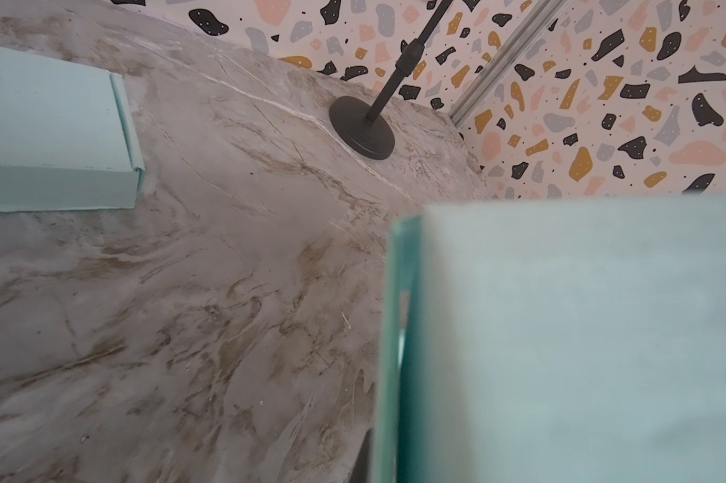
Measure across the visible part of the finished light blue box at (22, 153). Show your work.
True span ≈ 11.2 cm
Edge pixels: (22, 52), (22, 211)
Span in pixels = 211 - 52 = 159 px
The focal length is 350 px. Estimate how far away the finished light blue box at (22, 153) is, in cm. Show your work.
Distance = focal length × true span / span in pixels = 350 × 11.2 / 159 = 24.7 cm
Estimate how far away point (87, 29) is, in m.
0.357
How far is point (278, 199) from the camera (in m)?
0.391
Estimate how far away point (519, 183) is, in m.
0.807
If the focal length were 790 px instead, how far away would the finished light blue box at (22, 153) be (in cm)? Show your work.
Distance = focal length × true span / span in pixels = 790 × 11.2 / 159 = 55.6 cm
